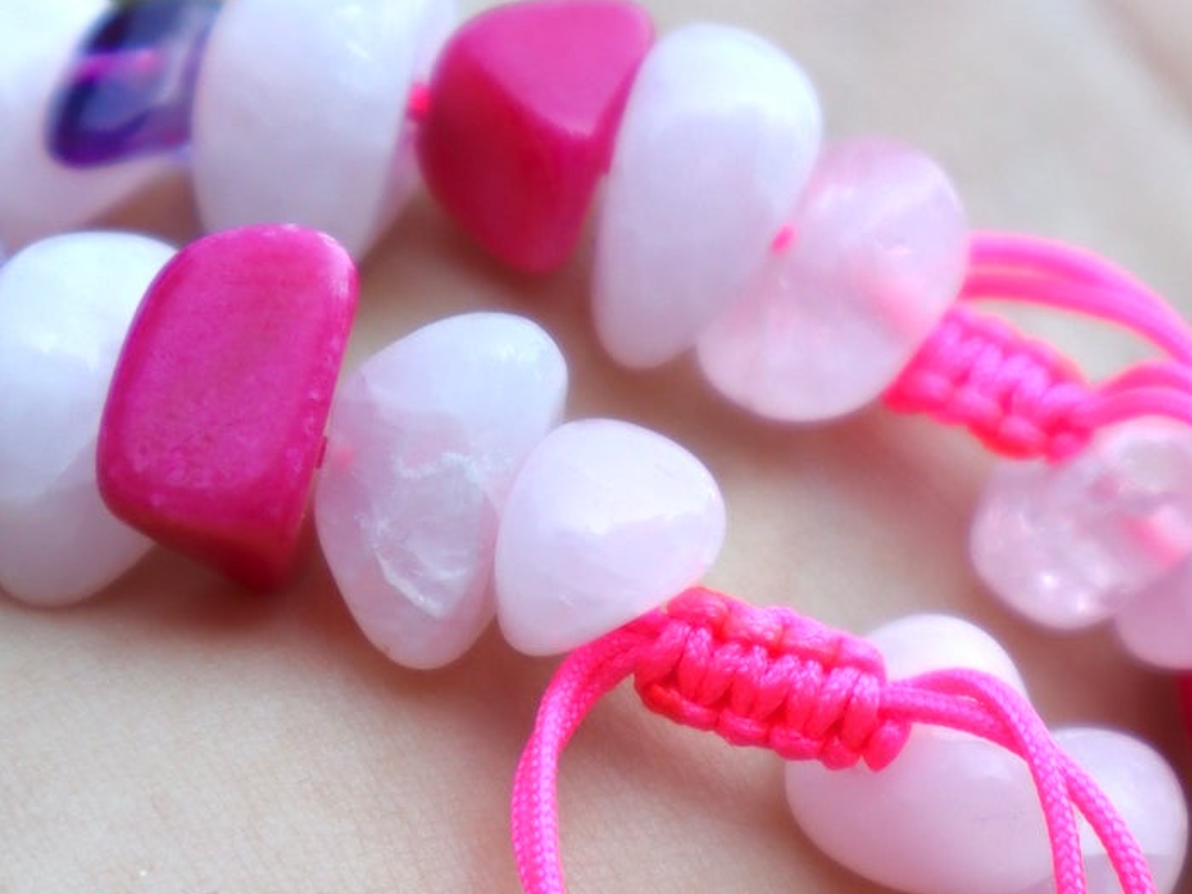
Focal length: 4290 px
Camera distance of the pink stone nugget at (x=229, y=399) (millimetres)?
172 millimetres.
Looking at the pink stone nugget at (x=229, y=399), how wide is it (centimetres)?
0.9 centimetres.
